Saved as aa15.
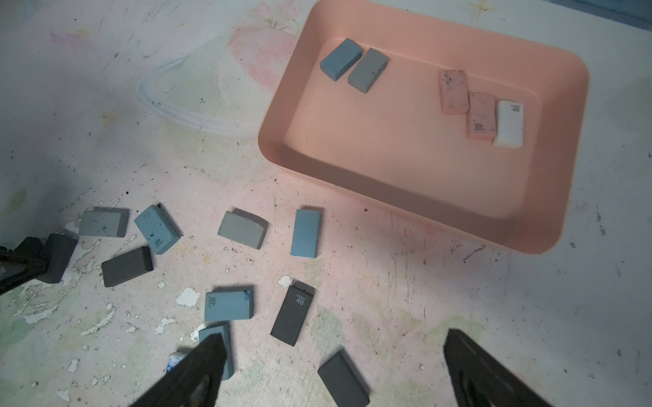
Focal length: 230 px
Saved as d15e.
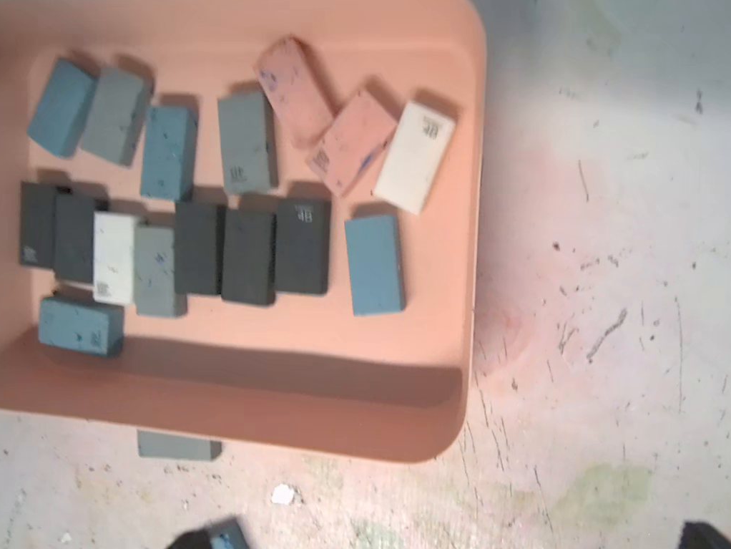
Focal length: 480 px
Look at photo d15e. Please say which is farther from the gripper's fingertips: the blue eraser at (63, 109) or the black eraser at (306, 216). The blue eraser.
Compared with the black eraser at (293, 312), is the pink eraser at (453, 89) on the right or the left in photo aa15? Right.
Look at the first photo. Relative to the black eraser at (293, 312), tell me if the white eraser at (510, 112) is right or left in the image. Right.
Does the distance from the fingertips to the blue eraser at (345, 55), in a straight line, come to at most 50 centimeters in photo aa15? Yes.
